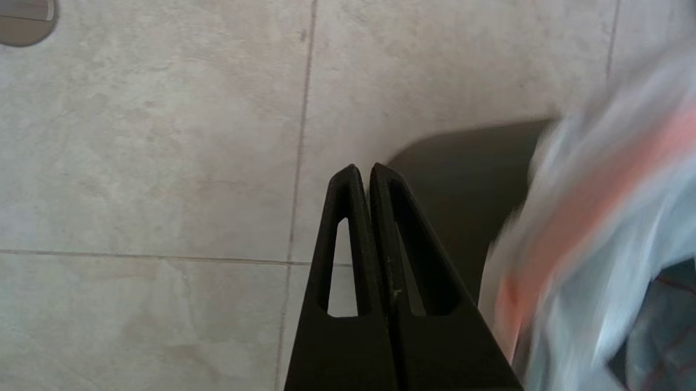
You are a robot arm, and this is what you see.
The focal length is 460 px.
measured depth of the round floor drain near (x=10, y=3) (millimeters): 321
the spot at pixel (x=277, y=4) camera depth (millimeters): 379
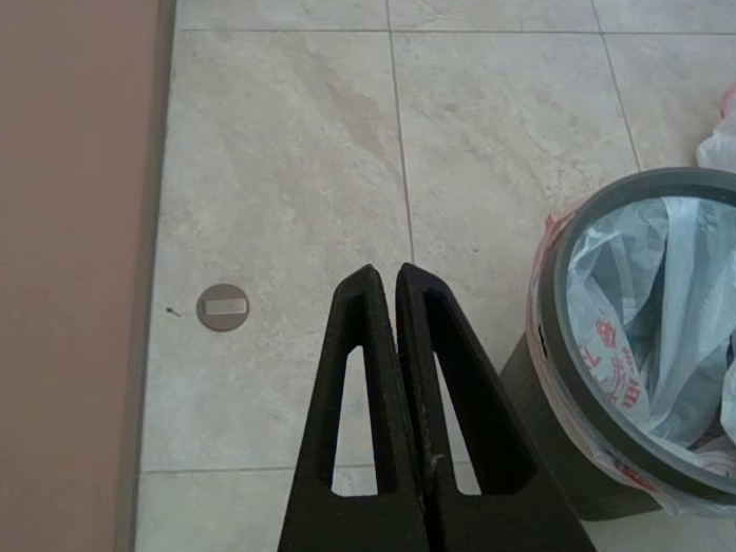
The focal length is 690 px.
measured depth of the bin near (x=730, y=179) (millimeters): 557
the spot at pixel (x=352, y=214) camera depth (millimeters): 859
